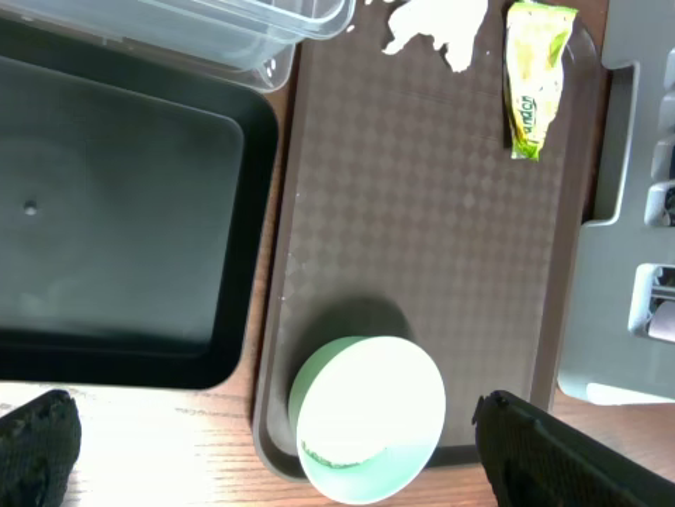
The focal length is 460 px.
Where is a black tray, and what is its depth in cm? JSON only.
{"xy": [49, 168], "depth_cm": 27.4}
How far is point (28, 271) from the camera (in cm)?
27.3
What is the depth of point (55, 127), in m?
0.273
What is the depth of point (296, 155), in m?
0.329
